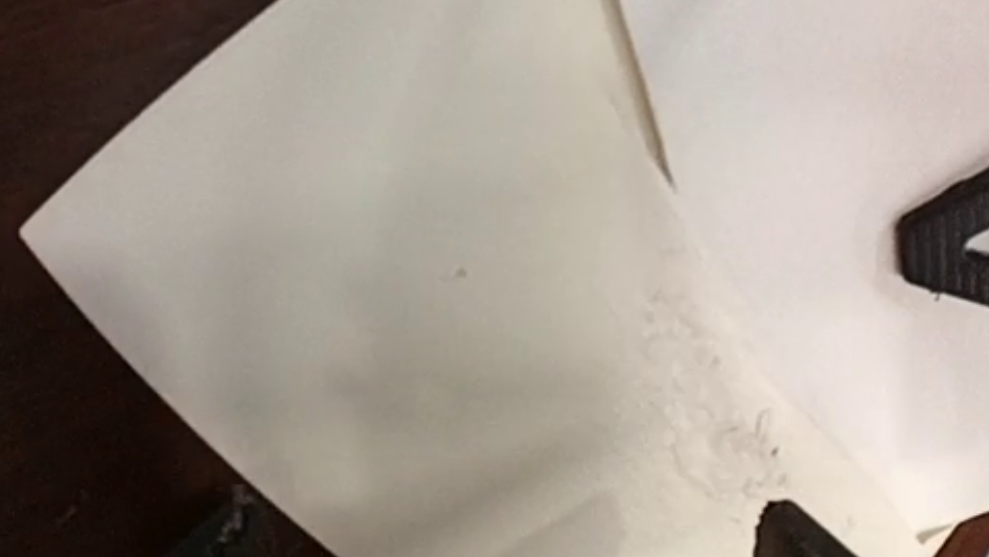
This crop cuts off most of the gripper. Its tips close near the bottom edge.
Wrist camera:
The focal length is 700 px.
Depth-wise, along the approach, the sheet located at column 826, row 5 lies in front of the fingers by 6.9 cm.
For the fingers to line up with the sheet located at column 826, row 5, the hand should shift 6.3 cm right.
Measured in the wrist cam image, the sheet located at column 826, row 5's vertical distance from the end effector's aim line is 6.6 cm up.
